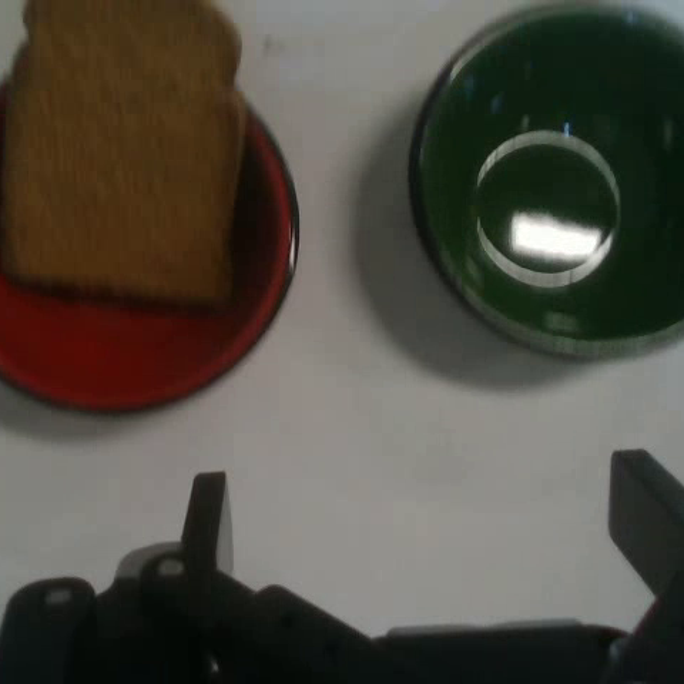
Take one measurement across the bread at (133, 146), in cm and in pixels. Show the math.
Actual size ~ 10.1 cm
Opposite edges: (6, 136), (241, 155)
Size in pixels = sqrt((241 - 6)**2 + (155 - 136)**2) = 236 px
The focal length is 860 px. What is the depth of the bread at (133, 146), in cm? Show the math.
Depth = focal length * actual size / size in pixels = 860 * 10.1 / 236 = 36.8 cm
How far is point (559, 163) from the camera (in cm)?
41.6
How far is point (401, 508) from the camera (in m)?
0.411
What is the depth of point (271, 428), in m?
0.411
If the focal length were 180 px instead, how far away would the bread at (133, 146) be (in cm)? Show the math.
Depth = focal length * actual size / size in pixels = 180 * 10.1 / 236 = 7.7 cm
